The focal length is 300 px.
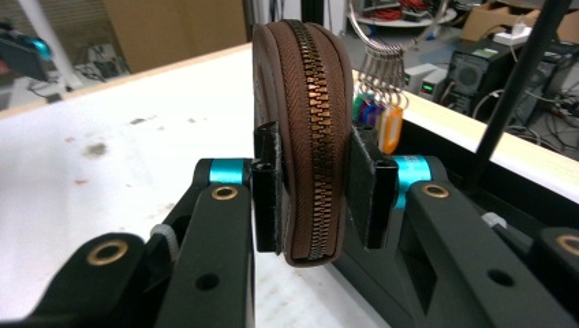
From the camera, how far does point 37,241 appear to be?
241 mm

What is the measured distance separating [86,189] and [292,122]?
28.0cm

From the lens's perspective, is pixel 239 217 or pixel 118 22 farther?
pixel 118 22

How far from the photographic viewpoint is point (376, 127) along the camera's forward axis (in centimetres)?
27.2

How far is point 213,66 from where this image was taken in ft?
1.708

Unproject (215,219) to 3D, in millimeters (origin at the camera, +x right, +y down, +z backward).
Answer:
(-16, 12, -64)

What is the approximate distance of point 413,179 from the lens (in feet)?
0.274

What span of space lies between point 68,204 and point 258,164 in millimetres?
275

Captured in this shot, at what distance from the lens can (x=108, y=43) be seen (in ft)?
5.965

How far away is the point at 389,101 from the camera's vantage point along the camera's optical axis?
0.262m

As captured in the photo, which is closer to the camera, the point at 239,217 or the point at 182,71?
the point at 239,217

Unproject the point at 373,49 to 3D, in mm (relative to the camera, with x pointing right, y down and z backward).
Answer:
(71, -95, -248)

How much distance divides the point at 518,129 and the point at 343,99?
1.626 meters

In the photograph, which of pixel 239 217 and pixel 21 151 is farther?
pixel 21 151

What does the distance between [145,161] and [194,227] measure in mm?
289

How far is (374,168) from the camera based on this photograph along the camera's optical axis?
8.0 centimetres

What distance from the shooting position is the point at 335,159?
9.9cm

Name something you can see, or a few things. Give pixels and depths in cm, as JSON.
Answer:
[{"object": "pouch", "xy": [305, 137], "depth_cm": 9.6}]
